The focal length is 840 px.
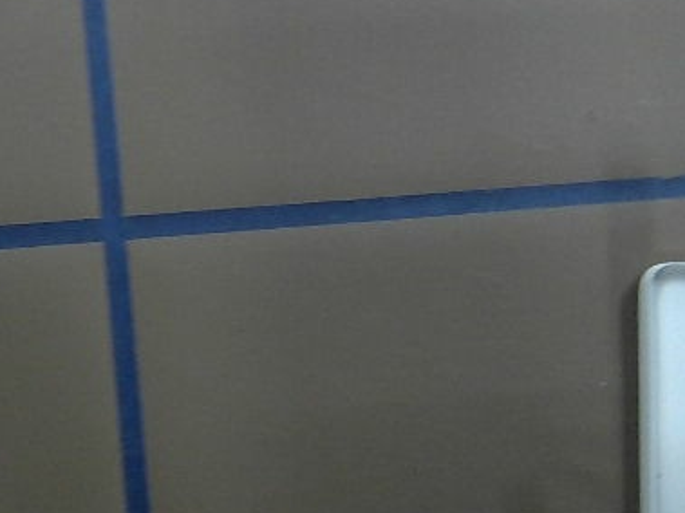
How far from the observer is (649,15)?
376 mm

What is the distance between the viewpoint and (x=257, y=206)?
35.3 cm

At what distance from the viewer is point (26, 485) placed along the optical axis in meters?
0.34

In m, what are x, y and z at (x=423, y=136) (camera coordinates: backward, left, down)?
(-0.362, -0.034, -0.051)

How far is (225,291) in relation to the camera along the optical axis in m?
0.35

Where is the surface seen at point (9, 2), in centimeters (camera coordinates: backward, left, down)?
(-34.4, 14.0, -10.7)

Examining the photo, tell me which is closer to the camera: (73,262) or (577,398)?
(73,262)

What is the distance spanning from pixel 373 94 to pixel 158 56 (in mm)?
92

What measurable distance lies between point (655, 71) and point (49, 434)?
299 mm

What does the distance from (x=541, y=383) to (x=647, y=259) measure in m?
0.07

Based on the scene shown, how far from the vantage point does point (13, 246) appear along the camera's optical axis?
340mm

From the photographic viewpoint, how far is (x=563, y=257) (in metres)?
0.37

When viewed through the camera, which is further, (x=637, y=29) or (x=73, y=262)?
(x=637, y=29)

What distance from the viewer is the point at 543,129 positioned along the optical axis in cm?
36.8

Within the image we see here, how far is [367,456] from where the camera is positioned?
354 mm

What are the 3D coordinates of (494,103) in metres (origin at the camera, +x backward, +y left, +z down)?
(-0.366, -0.064, -0.065)

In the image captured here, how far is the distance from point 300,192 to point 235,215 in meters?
0.03

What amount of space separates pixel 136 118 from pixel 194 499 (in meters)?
0.16

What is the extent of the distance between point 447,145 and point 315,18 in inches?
3.05

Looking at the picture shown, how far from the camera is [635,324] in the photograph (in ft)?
1.21
